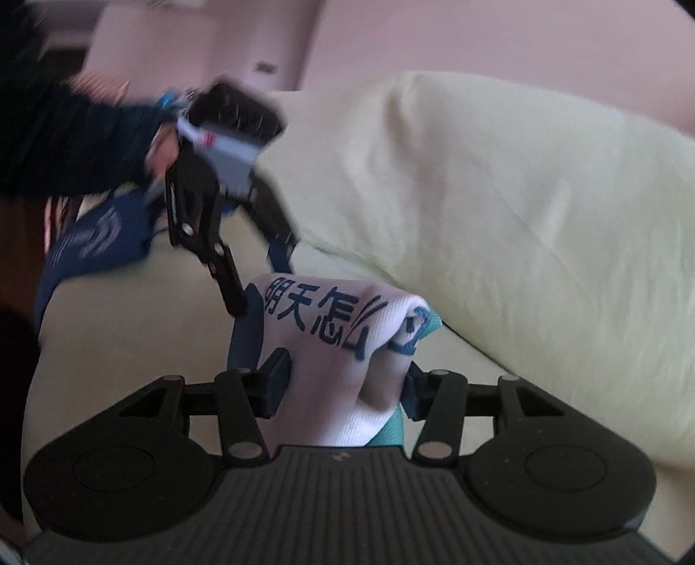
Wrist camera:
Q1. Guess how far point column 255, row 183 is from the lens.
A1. 251 mm.

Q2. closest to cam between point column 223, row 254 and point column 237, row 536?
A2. Point column 237, row 536.

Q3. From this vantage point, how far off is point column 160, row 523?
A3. 34 mm.

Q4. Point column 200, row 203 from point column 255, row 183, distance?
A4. 61 mm.

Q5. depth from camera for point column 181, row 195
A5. 193 mm.

